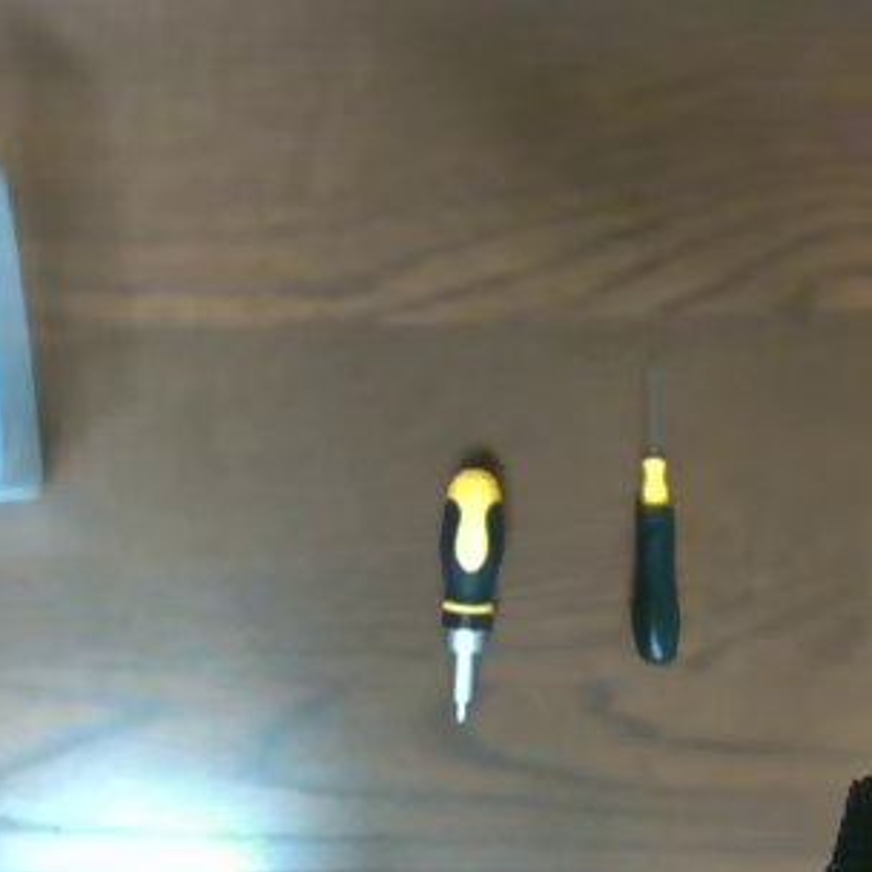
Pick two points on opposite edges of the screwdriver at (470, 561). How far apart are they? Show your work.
Actual size ≈ 12.8 cm
Endpoints: (456, 721), (479, 461)
Size in pixels = √((479 − 456)² + (721 − 461)²) = 261 px
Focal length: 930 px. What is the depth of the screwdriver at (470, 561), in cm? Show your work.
Distance = focal length × actual size ÷ size in pixels = 930 × 12.8 ÷ 261 = 45.6 cm
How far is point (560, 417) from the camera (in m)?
0.468
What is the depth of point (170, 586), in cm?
45.5
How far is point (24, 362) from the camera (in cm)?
44.8
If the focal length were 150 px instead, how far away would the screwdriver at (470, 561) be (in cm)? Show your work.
Distance = focal length × actual size ÷ size in pixels = 150 × 12.8 ÷ 261 = 7.4 cm
